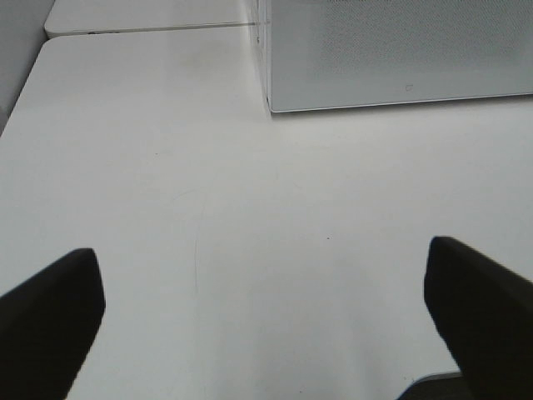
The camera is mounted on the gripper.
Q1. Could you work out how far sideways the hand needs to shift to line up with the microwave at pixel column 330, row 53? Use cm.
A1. right: 7.9 cm

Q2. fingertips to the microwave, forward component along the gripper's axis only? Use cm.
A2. 38.5 cm

